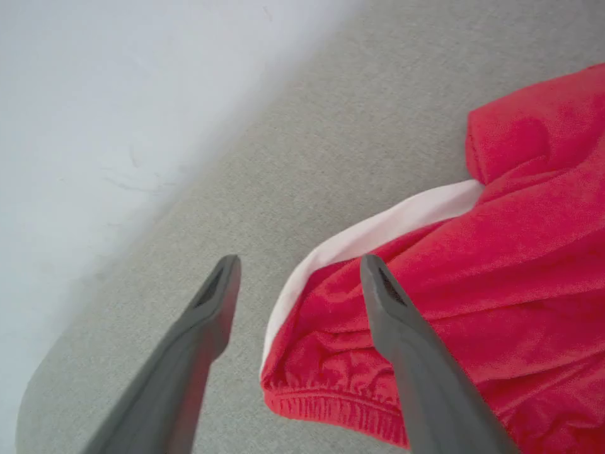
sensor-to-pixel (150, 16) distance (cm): 29.8
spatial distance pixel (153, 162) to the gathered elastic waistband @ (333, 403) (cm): 36.8
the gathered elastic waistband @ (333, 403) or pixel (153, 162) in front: gathered elastic waistband @ (333, 403)
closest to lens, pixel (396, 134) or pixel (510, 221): pixel (510, 221)
